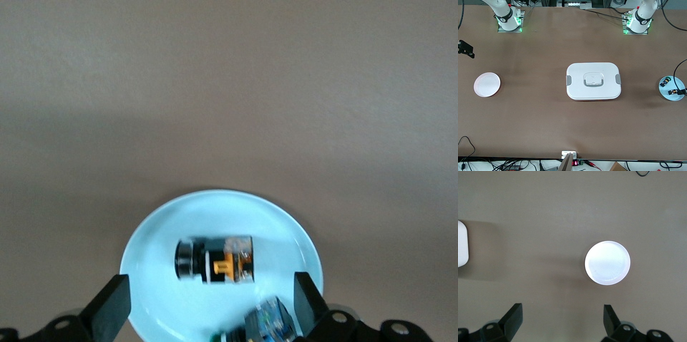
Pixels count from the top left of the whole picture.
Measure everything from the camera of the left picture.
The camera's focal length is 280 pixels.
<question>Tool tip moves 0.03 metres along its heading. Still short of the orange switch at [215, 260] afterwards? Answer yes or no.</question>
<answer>Yes.</answer>
